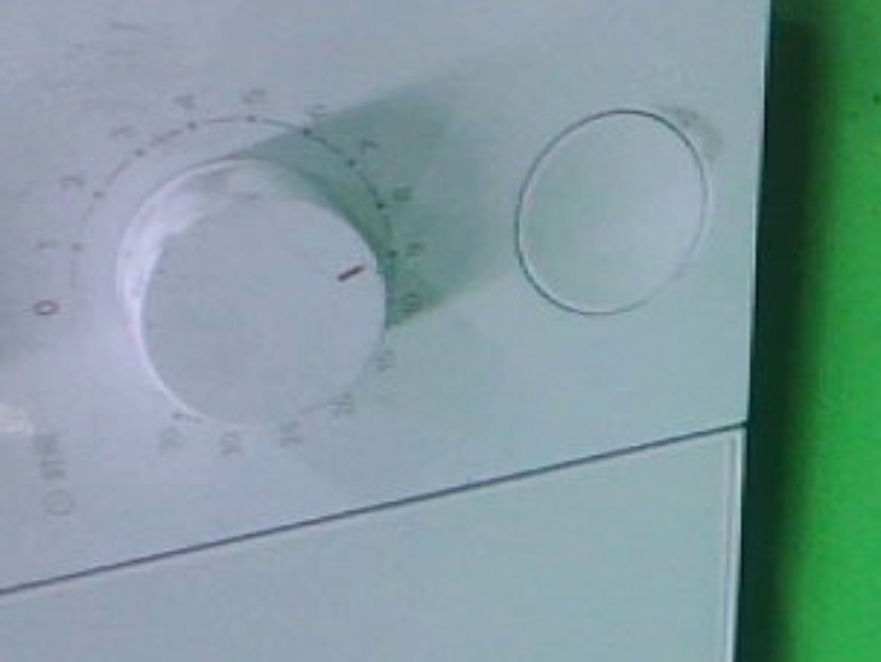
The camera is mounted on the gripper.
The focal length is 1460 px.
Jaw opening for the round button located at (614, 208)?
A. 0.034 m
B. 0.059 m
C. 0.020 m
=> A. 0.034 m
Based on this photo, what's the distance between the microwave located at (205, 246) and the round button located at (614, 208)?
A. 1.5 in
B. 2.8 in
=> B. 2.8 in
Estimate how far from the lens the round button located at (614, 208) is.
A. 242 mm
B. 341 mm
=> A. 242 mm
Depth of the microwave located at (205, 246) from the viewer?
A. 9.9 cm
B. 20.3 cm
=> B. 20.3 cm
